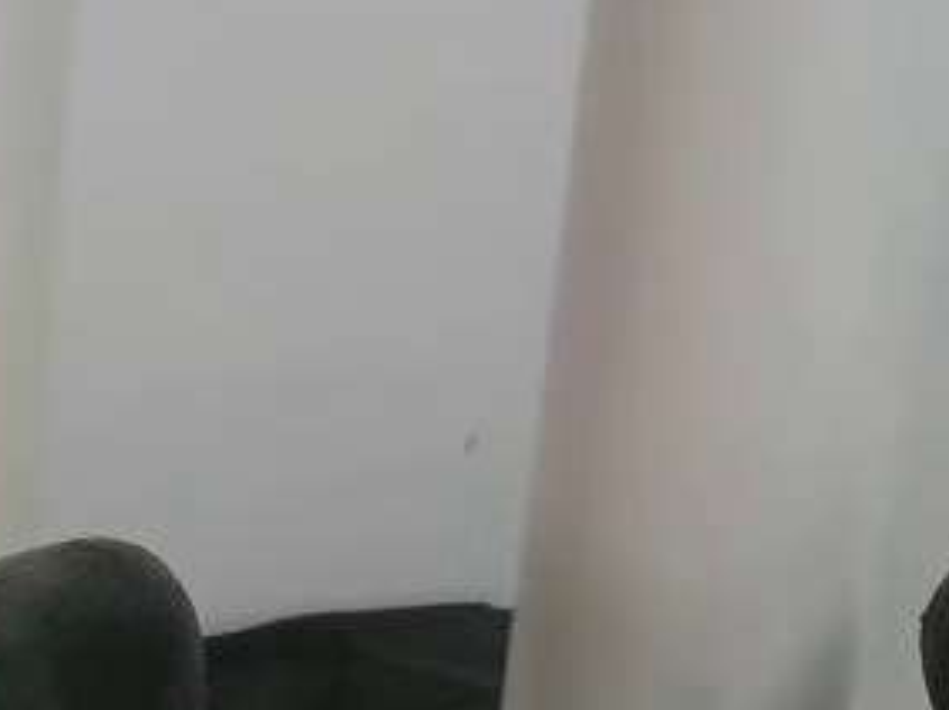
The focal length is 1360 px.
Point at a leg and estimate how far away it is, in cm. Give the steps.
Position in the image: (705, 560)
Opposite edges: (534, 500), (881, 544)
Apparent size = √((881 − 534)² + (544 − 500)²) = 350 px
Real size ≈ 2.6 cm
Distance from the camera = focal length × real size / apparent size = 1360 × 2.6 / 350 = 10.1 cm
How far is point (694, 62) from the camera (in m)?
0.09
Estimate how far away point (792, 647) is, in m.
0.10
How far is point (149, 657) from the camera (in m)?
0.09
